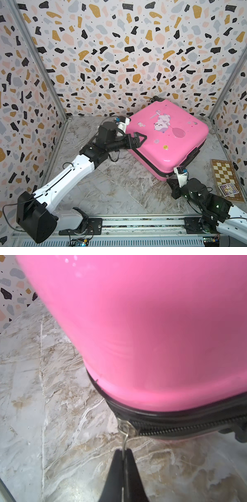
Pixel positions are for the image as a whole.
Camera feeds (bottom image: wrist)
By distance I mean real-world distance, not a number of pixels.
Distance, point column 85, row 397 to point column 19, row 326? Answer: ~45.2 centimeters
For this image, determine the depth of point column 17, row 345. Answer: ~44.5 centimeters
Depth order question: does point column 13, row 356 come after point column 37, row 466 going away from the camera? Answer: yes
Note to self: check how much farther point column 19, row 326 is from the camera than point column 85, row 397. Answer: ~24.7 centimeters
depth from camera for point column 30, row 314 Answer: ~53.5 centimeters
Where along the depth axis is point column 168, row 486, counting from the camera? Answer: ~16.4 centimeters
